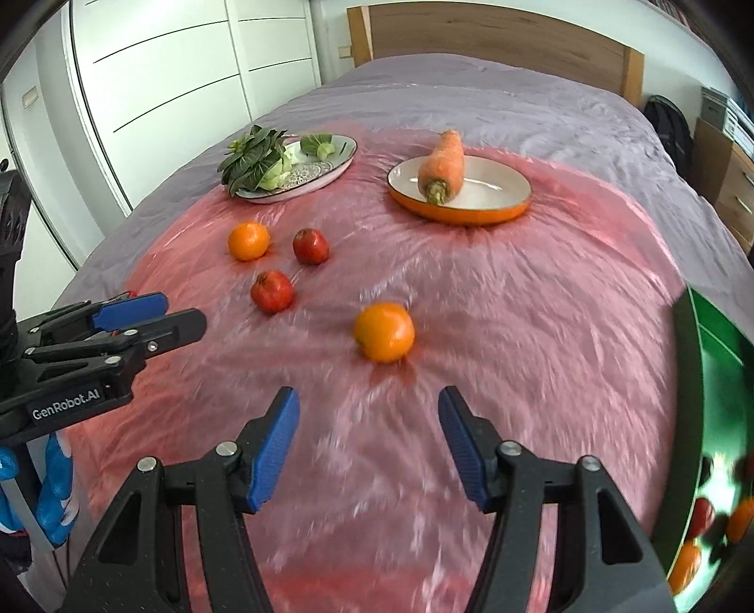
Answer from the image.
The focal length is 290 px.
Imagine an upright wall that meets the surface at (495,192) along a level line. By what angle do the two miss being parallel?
82 degrees
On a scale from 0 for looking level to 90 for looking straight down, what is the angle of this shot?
49 degrees
